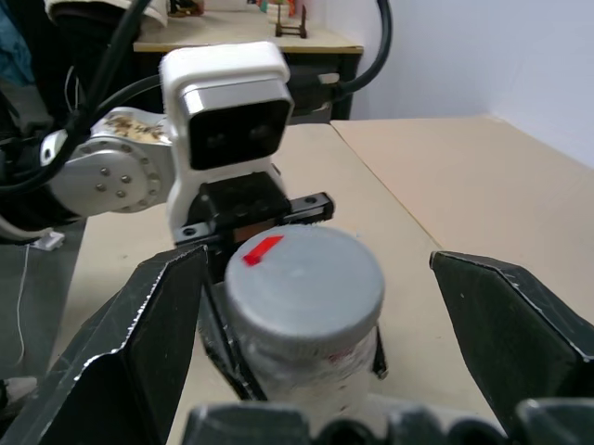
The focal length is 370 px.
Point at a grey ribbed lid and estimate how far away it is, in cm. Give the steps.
Position in the image: (310, 300)
Edges: (226, 291), (383, 291)
Apparent size = 383 - 226 = 157 px
Actual size ≈ 4.6 cm
Depth = focal length * actual size / apparent size = 370 * 4.6 / 157 = 10.8 cm
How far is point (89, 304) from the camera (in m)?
0.331
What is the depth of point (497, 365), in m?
0.075
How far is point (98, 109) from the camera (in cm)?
17.0
